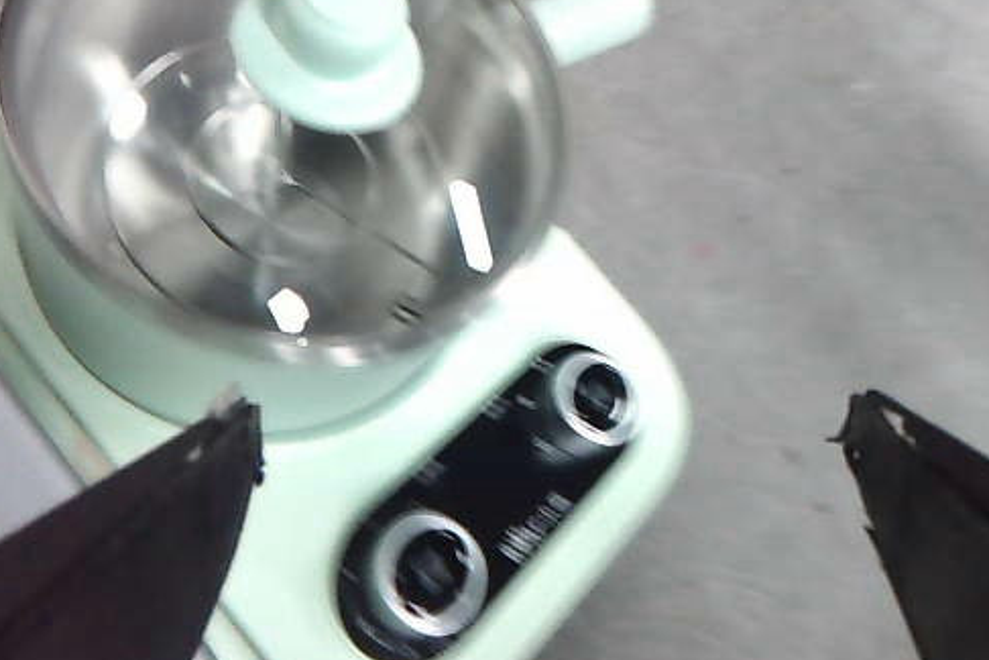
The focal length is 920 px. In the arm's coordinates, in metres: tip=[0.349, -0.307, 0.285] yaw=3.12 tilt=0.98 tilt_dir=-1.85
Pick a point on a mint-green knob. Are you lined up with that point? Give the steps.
Mint-green knob: pixel (326, 47)
Where the gripper would land if it went straight down: (333, 642)
Offset right in the image ≈ -0.037 m
Offset up in the image ≈ 0.116 m
Image right, in the arm's axes = (cos(yaw), sin(yaw)) = (cos(3.12), sin(3.12)) = (-1.000, 0.022)
Image up, in the arm's axes = (-sin(yaw), cos(yaw)) = (-0.022, -1.000)
Move = offset right * image right + offset up * image up = -0.037 * (-1.000, 0.022) + 0.116 * (-0.022, -1.000) = (0.034, -0.117) m
New position = tip + move = (0.349, -0.307) + (0.034, -0.117) = (0.383, -0.424) m
Length of the move = sqrt(0.034^2 + (-0.117)^2) = 0.122 m
Lined up (within 0.02 m)? 0.122 >= 0.02, so no
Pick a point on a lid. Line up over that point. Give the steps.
Lid: pixel (281, 100)
Where the gripper would land if it went straight down: (333, 642)
Offset right in the image ≈ -0.044 m
Offset up in the image ≈ 0.108 m
Image right, in the arm's axes = (cos(yaw), sin(yaw)) = (cos(3.12), sin(3.12)) = (-1.000, 0.022)
Image up, in the arm's axes = (-sin(yaw), cos(yaw)) = (-0.022, -1.000)
Move = offset right * image right + offset up * image up = -0.044 * (-1.000, 0.022) + 0.108 * (-0.022, -1.000) = (0.042, -0.109) m
New position = tip + move = (0.349, -0.307) + (0.042, -0.109) = (0.391, -0.416) m
Length of the move = sqrt(0.042^2 + (-0.109)^2) = 0.117 m
Lined up to begin with (within 0.02 m)? 0.117 >= 0.02, so no
